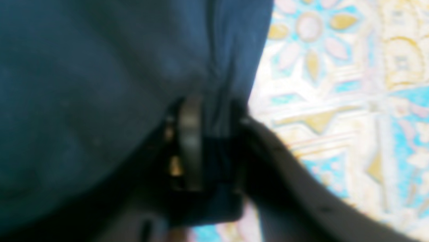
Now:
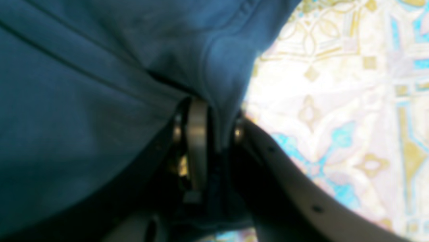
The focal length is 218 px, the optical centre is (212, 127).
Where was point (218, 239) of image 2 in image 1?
out of view
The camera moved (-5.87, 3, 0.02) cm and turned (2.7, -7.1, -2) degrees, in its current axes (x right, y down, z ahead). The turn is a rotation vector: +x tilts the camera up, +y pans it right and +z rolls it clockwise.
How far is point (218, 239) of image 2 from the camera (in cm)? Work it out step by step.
In image 1: out of view, so can't triangulate
Depth ≈ 10.3 cm
